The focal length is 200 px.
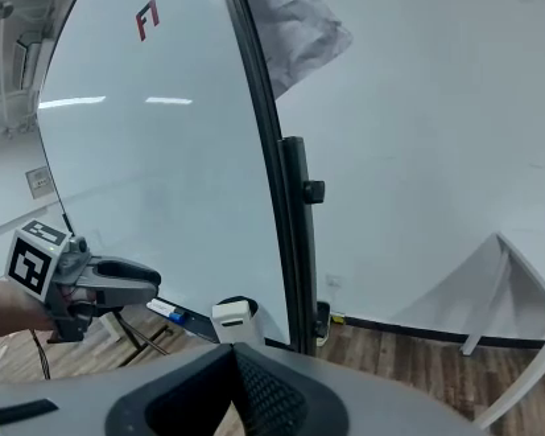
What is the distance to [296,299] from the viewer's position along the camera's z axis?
259 millimetres

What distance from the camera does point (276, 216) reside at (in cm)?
23.7

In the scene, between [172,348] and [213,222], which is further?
[172,348]

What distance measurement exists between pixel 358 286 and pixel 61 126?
161.3 centimetres

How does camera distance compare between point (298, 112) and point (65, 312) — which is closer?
point (65, 312)

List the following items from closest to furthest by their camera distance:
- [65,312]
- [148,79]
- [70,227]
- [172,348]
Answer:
1. [65,312]
2. [148,79]
3. [70,227]
4. [172,348]

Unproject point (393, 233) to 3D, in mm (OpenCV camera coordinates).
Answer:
(630, 62, 993)

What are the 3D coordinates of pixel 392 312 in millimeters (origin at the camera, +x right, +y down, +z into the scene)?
(776, 554, 1110)

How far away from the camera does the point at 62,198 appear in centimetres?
67.3

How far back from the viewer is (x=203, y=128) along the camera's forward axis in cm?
23.9

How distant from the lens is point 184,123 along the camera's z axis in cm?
24.7

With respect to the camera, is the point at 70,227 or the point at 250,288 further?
the point at 70,227

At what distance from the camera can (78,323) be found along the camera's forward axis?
0.153m

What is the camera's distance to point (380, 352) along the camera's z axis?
1.025m

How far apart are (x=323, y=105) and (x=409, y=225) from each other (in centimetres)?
70.8

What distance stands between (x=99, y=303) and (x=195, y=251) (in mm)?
183

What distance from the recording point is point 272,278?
275 millimetres

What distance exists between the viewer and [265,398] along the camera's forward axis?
0.067 m

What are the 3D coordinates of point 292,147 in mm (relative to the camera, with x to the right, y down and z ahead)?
(20, -68, 195)

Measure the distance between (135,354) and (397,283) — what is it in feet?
5.980

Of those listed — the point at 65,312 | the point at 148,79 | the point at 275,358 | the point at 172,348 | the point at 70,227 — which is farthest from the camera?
the point at 172,348

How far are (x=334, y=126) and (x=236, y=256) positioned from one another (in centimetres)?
89.6

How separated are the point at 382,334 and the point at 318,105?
1.385 m
